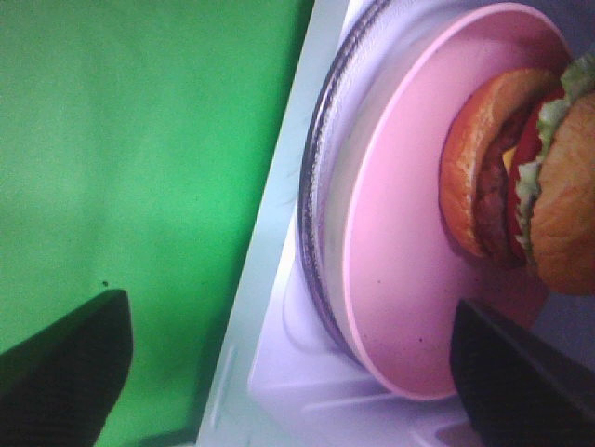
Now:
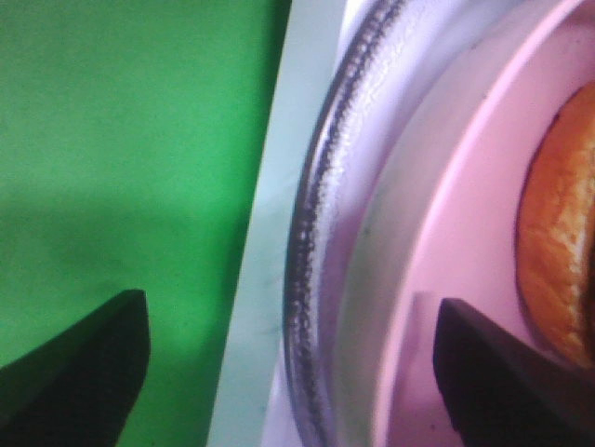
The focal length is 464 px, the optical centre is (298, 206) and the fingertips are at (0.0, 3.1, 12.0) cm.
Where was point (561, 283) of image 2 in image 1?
[461, 195]
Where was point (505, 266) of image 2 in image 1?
[431, 188]
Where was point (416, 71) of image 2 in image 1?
[385, 55]
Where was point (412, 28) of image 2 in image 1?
[382, 30]
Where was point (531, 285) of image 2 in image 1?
[446, 200]
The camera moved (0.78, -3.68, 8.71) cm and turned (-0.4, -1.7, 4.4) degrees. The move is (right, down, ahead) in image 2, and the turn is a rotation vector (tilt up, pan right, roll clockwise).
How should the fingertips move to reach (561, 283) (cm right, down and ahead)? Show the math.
In image 1: (461, 195)
Lens distortion: small
Without the rotation = (461, 195) rotated by (0.4, 1.7, -4.4) degrees = (475, 178)
Disparity in y = 178 - 283 = -105 px
Pixels from centre = 178 - 206 = -28 px
Depth = (focal length * move down - pixels from centre * move ahead) / disparity = (464 * (-3.68) - (-28) * 8.71) / (-105) = (-1707.52 - (-243.88)) / (-105) = -1463.64 / (-105) = 13.9 cm
Right of the camera = (x - centre x) * depth / focal length = (561 - 298) * 13.9 / 464 = 7.9 cm
Down from the camera = (y - centre y) * depth / focal length = (283 - 206) * 13.9 / 464 = 2.3 cm
From the fingertips = (right, down, depth) - fingertips = (7.9, 2.3, 13.9) - (0.0, 3.1, 12.0) = (7.9, -0.8, 1.9) cm
Between the fingers? no
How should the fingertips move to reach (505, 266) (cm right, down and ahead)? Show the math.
In image 1: (431, 188)
Lens distortion: small
Without the rotation = (431, 188) rotated by (0.4, 1.7, -4.4) degrees = (444, 174)
Disparity in y = 174 - 266 = -92 px
Pixels from centre = 174 - 206 = -32 px
Depth = (focal length * move down - pixels from centre * move ahead) / disparity = (464 * (-3.68) - (-32) * 8.71) / (-92) = (-1707.52 - (-278.72)) / (-92) = -1428.8 / (-92) = 15.5 cm
Right of the camera = (x - centre x) * depth / focal length = (505 - 298) * 15.5 / 464 = 6.9 cm
Down from the camera = (y - centre y) * depth / focal length = (266 - 206) * 15.5 / 464 = 2.0 cm
From the fingertips = (right, down, depth) - fingertips = (6.9, 2.0, 15.5) - (0.0, 3.1, 12.0) = (6.9, -1.1, 3.5) cm
Between the fingers? no
